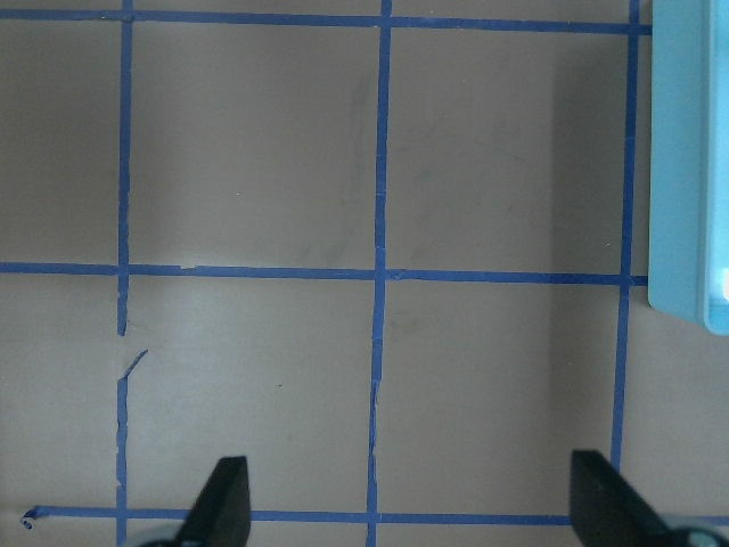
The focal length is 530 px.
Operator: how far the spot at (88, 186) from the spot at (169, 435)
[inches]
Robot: 9.9
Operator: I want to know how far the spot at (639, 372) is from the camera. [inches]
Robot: 20.5
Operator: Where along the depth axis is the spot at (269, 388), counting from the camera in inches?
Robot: 20.3
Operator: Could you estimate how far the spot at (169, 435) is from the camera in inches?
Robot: 20.3
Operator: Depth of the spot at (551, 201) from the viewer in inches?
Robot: 20.1
